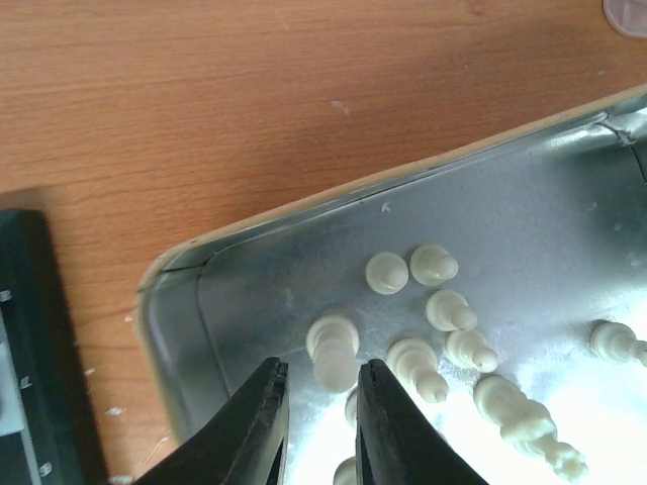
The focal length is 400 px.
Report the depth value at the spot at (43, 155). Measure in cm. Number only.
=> 15.7
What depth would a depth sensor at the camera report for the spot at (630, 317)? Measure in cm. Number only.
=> 15.2
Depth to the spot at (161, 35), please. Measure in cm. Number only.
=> 15.8
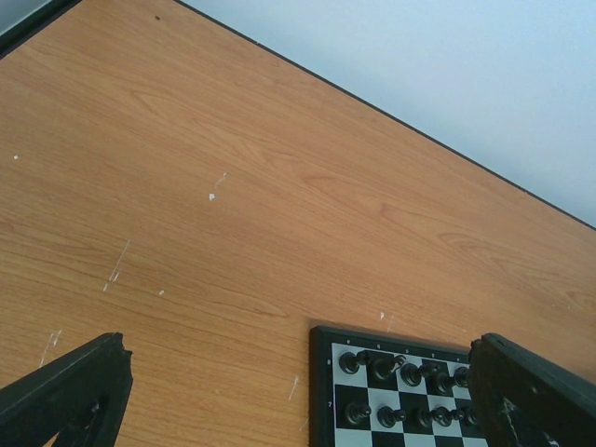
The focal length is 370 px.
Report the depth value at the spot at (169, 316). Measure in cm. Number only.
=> 27.9
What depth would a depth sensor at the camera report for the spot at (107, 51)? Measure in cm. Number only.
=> 39.4
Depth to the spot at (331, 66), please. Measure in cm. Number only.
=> 57.0
